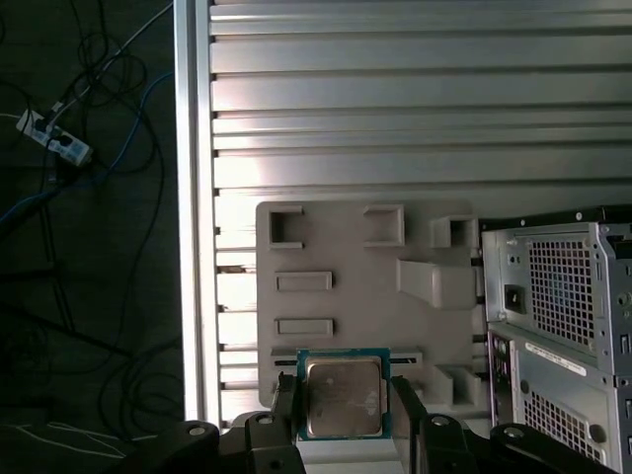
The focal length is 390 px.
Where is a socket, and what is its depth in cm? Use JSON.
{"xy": [75, 152], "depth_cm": 119.8}
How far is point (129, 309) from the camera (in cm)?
121.8
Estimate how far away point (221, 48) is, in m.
0.401
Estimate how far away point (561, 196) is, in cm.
40.4
